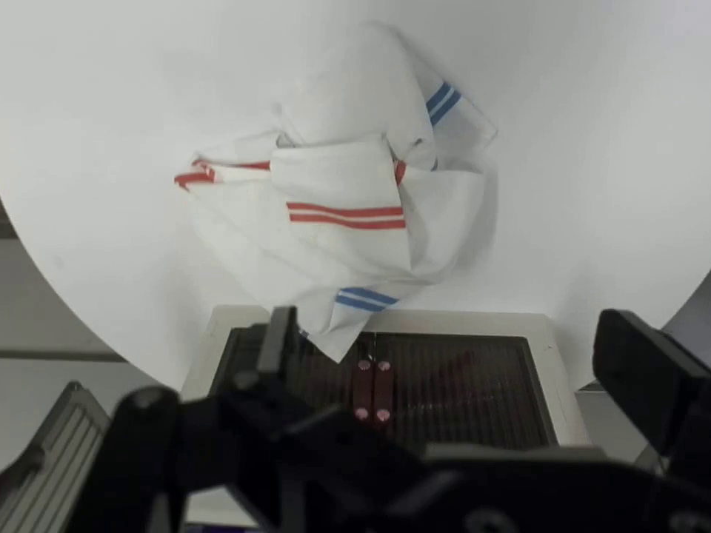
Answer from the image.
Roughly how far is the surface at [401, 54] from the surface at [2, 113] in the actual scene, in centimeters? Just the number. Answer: 48.2
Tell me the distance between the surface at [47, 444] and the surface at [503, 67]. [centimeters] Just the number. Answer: 54.0
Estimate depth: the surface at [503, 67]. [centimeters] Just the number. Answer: 57.5
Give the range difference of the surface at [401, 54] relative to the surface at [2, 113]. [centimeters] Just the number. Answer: -10.1
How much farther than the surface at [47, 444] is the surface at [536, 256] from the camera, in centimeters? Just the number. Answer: 31.9
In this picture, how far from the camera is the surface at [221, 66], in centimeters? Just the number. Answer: 59.0
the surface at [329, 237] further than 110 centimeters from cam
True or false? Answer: False.
